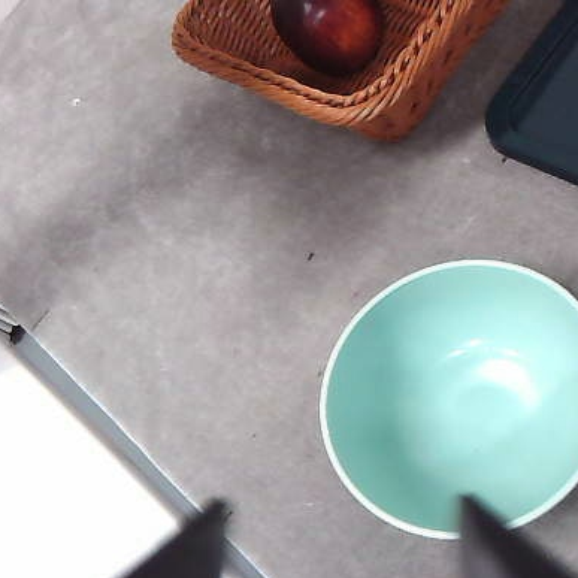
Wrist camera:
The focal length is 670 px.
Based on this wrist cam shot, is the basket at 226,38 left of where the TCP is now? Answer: Yes.
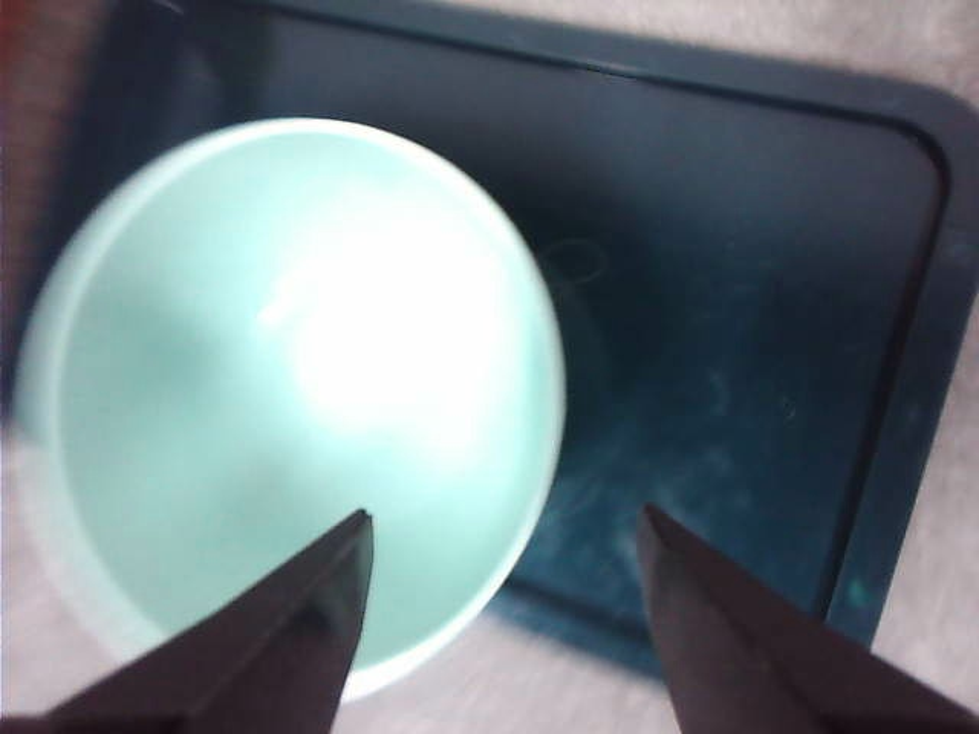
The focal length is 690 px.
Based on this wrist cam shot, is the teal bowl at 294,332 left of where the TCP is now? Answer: Yes.
